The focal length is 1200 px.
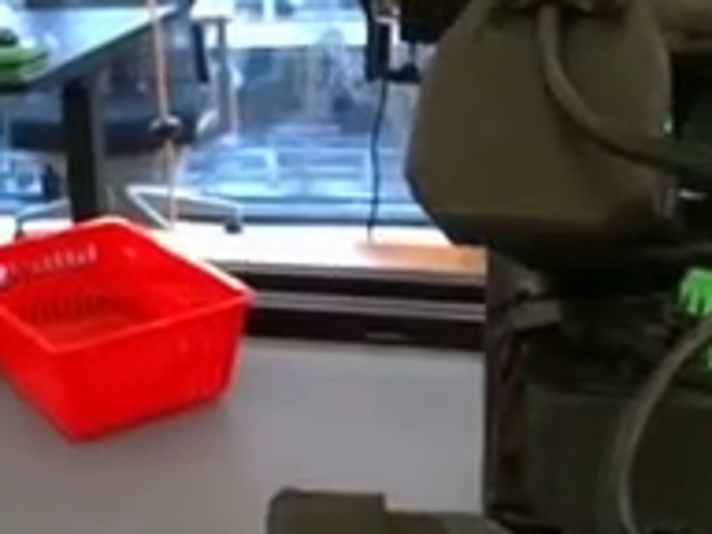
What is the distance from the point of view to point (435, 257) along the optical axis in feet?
2.557

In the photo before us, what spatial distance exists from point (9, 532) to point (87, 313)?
0.721 ft

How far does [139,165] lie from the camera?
100.03 inches

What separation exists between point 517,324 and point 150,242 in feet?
1.145

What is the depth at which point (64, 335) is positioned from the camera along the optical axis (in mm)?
663

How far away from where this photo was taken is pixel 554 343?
0.343 meters

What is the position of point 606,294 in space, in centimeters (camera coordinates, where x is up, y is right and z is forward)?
(-0.8, 6.6, 34.2)

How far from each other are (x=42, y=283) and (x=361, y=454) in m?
0.226

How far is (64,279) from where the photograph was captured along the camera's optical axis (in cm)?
67.5

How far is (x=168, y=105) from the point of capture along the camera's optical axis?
260.1cm

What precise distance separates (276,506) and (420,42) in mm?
816

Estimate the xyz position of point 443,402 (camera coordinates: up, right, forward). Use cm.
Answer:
(-6.7, 4.0, 60.6)

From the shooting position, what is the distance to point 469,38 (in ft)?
1.028

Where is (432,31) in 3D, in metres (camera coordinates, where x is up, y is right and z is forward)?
(0.202, 0.060, 1.088)

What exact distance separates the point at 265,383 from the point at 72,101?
1.713 metres

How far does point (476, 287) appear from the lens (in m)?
0.720

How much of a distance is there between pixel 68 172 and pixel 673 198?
2.086 meters

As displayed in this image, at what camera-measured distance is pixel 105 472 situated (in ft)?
1.752
